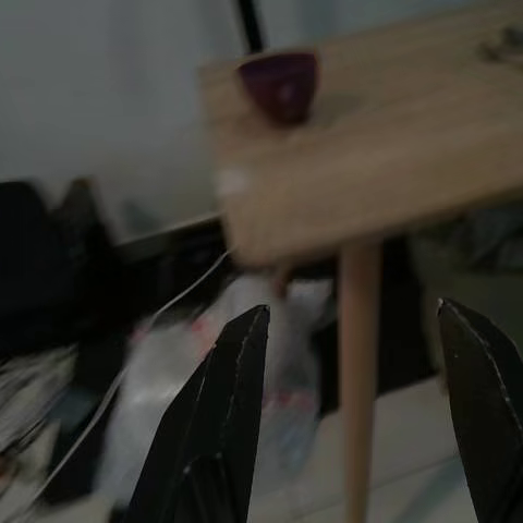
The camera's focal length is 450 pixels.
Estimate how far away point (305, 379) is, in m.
0.972
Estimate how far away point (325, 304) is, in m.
1.174
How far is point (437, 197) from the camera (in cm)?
33.5
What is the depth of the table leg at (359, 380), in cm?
55.9
